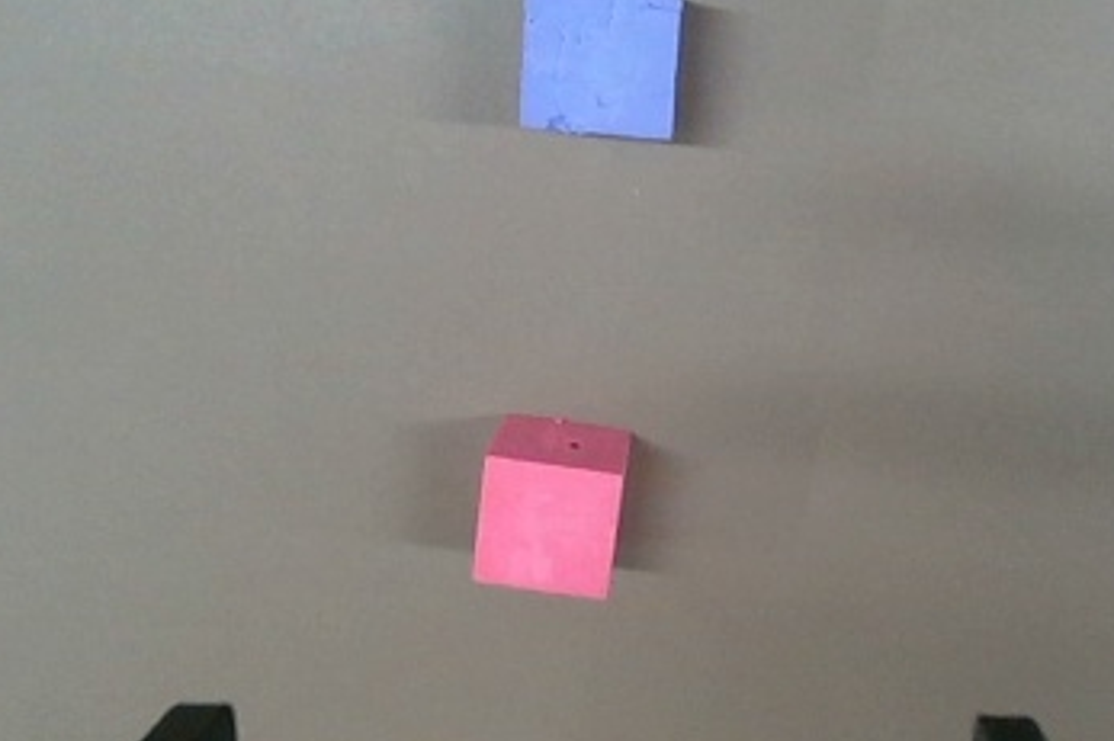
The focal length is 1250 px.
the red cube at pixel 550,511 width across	6.3 cm
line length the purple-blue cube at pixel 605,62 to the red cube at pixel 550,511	19.3 cm
